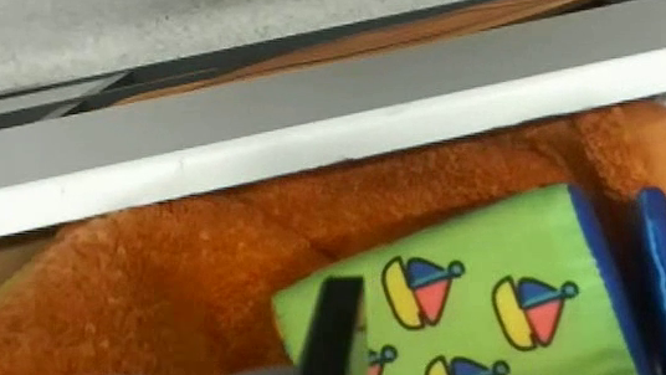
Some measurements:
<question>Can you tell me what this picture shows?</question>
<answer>It shows a green item with blue edges and a colorful sailboat pattern lying on fuzzy rust-orange fabric, beside a white and grey ledge, with a dark gripper finger in front.</answer>
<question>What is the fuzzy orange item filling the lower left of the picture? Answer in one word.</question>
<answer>Towel</answer>
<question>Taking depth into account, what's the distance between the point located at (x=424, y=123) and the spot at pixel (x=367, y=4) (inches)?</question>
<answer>The Euclidean distance from the point located at (x=424, y=123) to the spot at pixel (x=367, y=4) measures 22.3 inches.</answer>
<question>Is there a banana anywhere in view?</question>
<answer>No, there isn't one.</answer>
